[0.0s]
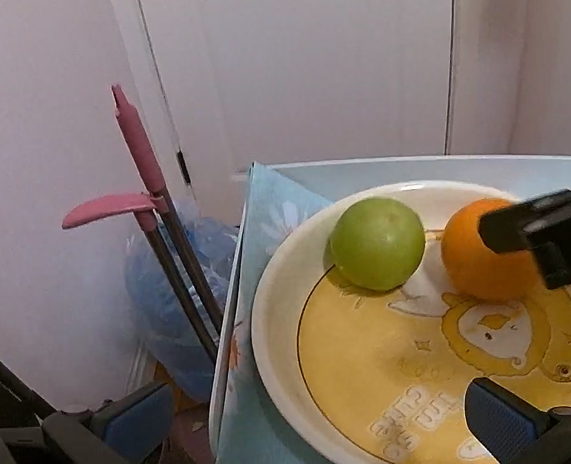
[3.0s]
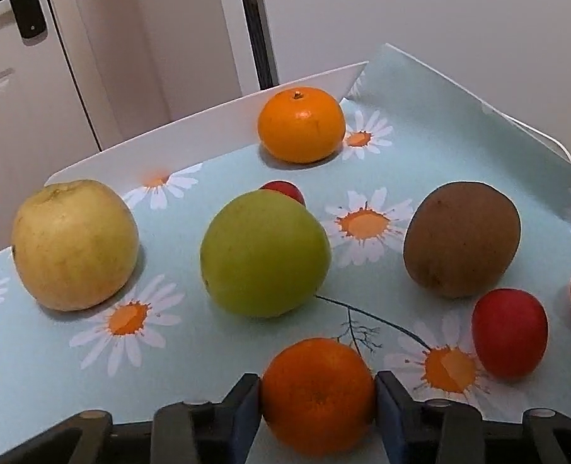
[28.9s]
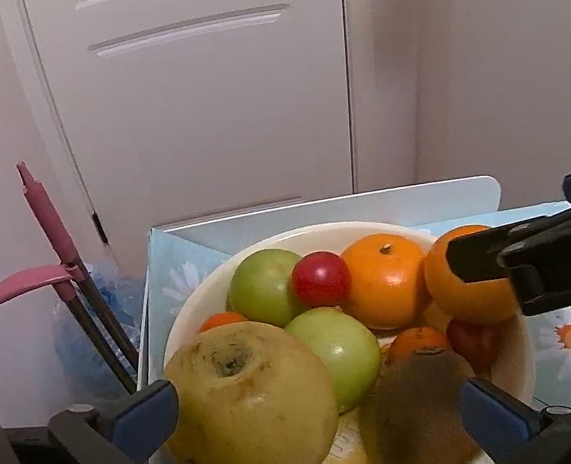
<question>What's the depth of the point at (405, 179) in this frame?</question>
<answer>1.421 m</answer>
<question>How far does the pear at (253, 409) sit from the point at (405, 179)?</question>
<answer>1.345 m</answer>
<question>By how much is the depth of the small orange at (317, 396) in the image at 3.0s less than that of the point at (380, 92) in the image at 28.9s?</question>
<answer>1.103 m</answer>
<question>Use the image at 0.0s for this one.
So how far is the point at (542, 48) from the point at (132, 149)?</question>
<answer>0.981 m</answer>
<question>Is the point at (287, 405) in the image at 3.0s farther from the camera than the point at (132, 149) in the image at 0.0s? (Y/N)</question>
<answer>N</answer>
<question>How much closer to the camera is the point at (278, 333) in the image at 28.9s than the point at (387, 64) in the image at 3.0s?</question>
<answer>0.147 m</answer>
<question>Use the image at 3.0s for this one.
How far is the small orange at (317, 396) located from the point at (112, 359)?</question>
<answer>0.124 m</answer>
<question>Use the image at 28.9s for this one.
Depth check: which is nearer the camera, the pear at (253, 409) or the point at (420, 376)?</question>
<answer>The pear at (253, 409)</answer>
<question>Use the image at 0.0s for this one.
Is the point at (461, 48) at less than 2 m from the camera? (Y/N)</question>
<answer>Y</answer>
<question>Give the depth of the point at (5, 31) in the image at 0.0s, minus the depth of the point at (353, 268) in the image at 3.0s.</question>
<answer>0.433 m</answer>
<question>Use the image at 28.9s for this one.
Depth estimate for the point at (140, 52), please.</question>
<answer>1.071 m</answer>
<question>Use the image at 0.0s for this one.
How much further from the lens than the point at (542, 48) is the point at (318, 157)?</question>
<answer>0.409 m</answer>
